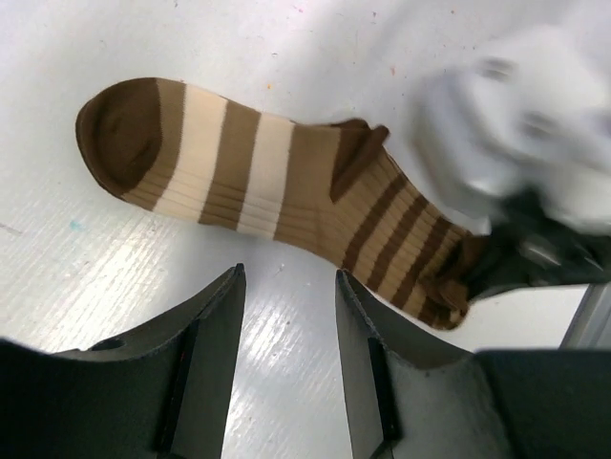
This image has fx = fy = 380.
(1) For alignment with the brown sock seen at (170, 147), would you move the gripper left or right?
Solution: I'd say left.
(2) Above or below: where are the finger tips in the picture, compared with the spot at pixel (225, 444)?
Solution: The finger tips appear above the spot at pixel (225, 444) in the picture.
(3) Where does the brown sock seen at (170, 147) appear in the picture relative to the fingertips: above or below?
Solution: The brown sock seen at (170, 147) appears above the fingertips in the picture.
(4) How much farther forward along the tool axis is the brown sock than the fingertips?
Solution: The brown sock is 99 mm ahead.
